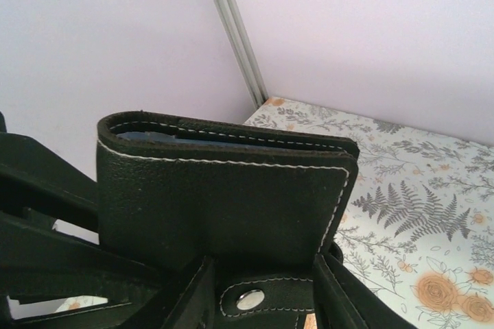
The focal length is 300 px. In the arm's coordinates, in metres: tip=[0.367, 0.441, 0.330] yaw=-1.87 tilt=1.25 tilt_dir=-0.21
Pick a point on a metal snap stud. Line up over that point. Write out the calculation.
Metal snap stud: pixel (251, 298)
Spot straight below the gripper: (267, 271)
Error right in the image: about -0.007 m
Error up in the image: about -0.005 m
Image right, in the arm's axes = (cos(yaw), sin(yaw)) = (cos(-1.87), sin(-1.87)) = (-0.295, -0.956)
Image up, in the arm's axes = (-sin(yaw), cos(yaw)) = (0.956, -0.295)
Move = error right * image right + error up * image up = -0.007 * (-0.295, -0.956) + (-0.005) * (0.956, -0.295) = (-0.003, 0.008) m
New position = tip + move = (0.367, 0.441) + (-0.003, 0.008) = (0.364, 0.449) m
Length of the move = sqrt((-0.003)^2 + 0.008^2) = 0.009 m
Lined up to begin with (within 0.02 m)? 0.009 < 0.02, so yes
